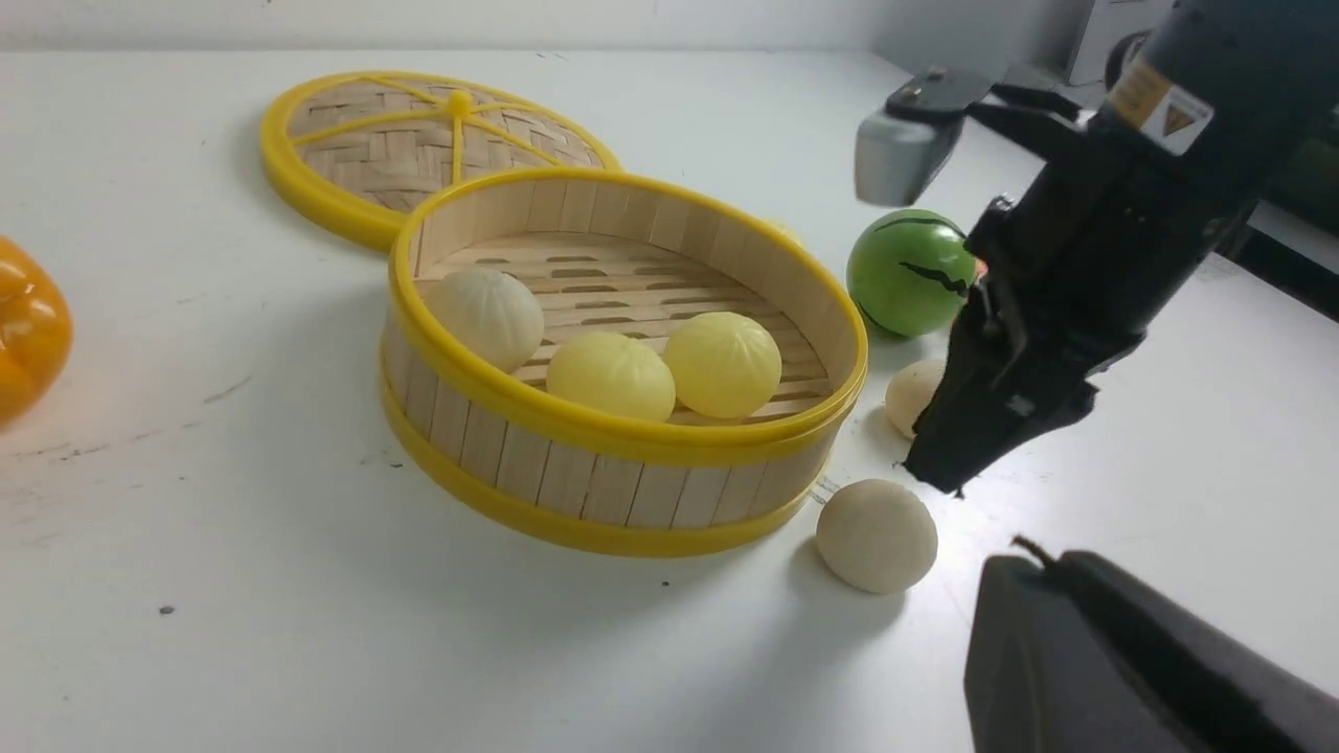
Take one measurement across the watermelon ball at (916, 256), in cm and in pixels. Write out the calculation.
Actual span ≈ 7.3 cm
Edges: (882, 327), (938, 214)
Apparent span = sqrt((938 - 882)^2 + (327 - 214)^2) = 126 px
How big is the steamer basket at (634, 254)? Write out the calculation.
Actual span ≈ 19.4 cm
Edges: (391, 290), (834, 438)
Apparent span = sqrt((834 - 391)^2 + (438 - 290)^2) = 467 px
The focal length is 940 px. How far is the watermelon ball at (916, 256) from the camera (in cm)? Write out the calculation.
Distance from the camera = focal length * actual span / apparent span = 940 * 7.3 / 126 = 54.5 cm
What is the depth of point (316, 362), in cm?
43.2
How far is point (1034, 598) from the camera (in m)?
0.102
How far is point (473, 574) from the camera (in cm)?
36.0
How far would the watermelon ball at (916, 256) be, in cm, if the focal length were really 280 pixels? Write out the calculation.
Distance from the camera = focal length * actual span / apparent span = 280 * 7.3 / 126 = 16.2 cm
